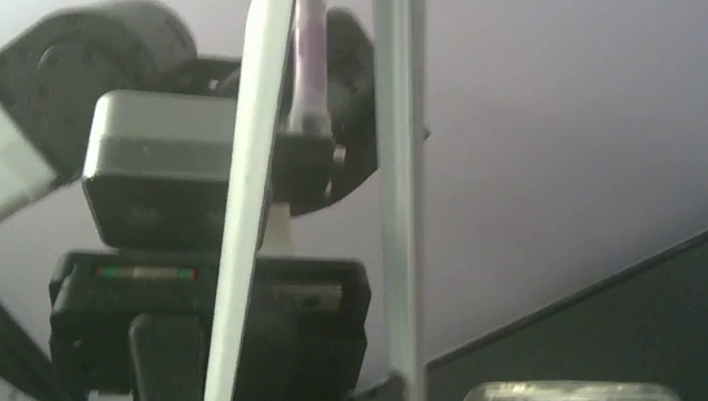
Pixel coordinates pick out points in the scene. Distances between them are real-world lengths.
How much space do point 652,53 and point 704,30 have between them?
0.06 metres

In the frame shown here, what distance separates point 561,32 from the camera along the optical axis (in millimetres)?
582

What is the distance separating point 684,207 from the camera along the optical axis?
66.8cm

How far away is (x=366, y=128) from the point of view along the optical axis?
22.4 cm

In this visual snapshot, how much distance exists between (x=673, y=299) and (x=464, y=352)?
21.4cm

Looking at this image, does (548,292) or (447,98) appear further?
(548,292)

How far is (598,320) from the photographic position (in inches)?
22.65

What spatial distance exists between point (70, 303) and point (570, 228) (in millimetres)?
607

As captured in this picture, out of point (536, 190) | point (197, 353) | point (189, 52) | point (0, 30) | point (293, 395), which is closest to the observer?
point (197, 353)

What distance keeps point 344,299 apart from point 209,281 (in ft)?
0.17

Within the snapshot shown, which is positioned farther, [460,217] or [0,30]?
[460,217]

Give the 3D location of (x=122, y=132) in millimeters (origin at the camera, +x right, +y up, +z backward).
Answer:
(-52, 15, -123)

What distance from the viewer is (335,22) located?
0.22m

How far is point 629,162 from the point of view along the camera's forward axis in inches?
25.23

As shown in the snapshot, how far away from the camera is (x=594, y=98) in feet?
2.00

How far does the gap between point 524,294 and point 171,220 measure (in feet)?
2.02

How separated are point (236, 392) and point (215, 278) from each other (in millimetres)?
35

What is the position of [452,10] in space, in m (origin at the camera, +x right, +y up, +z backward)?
(0.098, 0.189, -0.564)

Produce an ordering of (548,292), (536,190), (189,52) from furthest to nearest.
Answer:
(548,292), (536,190), (189,52)

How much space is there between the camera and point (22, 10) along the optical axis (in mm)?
527

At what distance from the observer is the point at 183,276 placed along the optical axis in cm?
16.6

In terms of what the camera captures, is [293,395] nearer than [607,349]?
Yes

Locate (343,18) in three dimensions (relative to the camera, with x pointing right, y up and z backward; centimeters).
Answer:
(-0.4, 7.2, -22.1)
